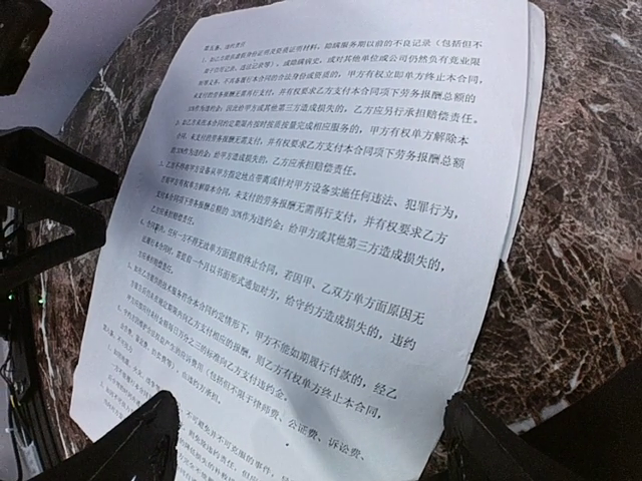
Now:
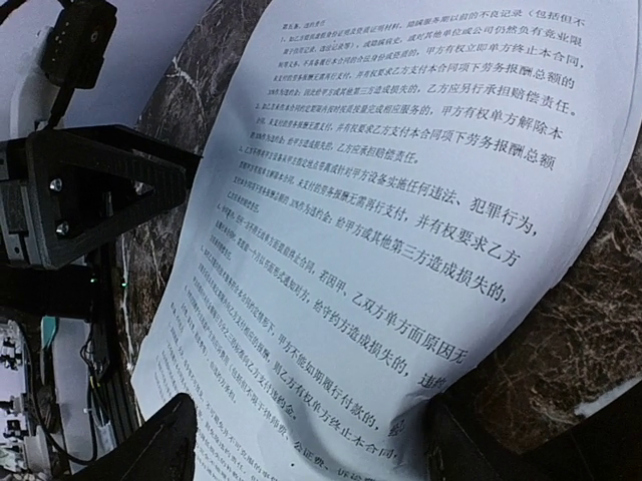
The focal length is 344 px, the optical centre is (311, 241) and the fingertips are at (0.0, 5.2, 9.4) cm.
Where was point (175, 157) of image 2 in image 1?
[96, 176]
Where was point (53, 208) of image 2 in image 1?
out of view
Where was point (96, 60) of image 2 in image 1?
[22, 65]
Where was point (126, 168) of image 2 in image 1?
[47, 205]
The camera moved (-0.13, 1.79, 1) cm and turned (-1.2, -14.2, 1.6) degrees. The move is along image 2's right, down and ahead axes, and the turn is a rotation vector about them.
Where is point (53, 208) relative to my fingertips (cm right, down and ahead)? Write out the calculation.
Same point in image 1: out of view, so can't triangulate
Depth by eye: about 13.1 cm
Right of the camera: about -12.2 cm
Down from the camera: about -1.5 cm
From the fingertips = (right, down, depth) - fingertips = (-12.2, -1.5, 13.1) - (0.0, 5.2, 9.4) = (-12.2, -6.7, 3.7) cm
Between the fingers? no
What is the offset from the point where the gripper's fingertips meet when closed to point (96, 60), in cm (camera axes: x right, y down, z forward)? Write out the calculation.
Same point in image 1: (22, 65)
Lens distortion: too large to triangulate
Depth by eye: about 15.5 cm
Right of the camera: about -12.6 cm
Down from the camera: about -10.6 cm
From the fingertips = (right, down, depth) - fingertips = (-12.6, -10.6, 15.5) - (0.0, 5.2, 9.4) = (-12.6, -15.8, 6.1) cm
Between the fingers? no
